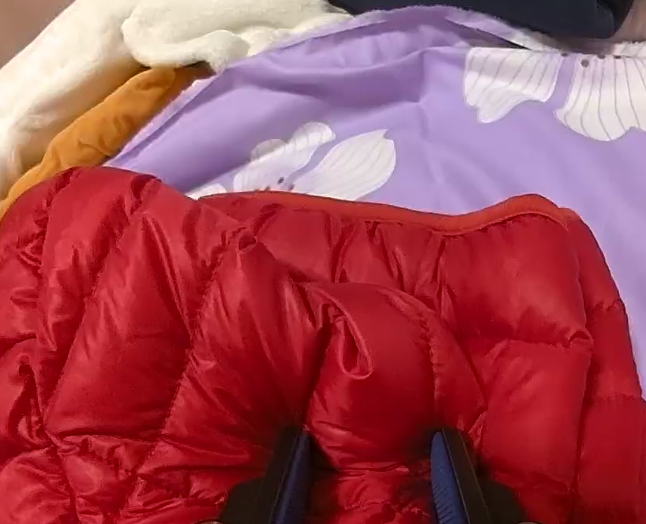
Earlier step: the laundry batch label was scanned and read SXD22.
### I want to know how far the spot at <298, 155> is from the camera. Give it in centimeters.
38.8 centimeters

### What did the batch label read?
SXD22

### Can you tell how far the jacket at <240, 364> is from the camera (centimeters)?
11.5 centimeters

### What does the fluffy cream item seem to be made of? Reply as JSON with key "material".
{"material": "soft fleece or plush fabric"}

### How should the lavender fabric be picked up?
Pinch a fold of it gently and lift slowly so it doesn't snag or drag other items.

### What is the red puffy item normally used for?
Keeping the wearer warm

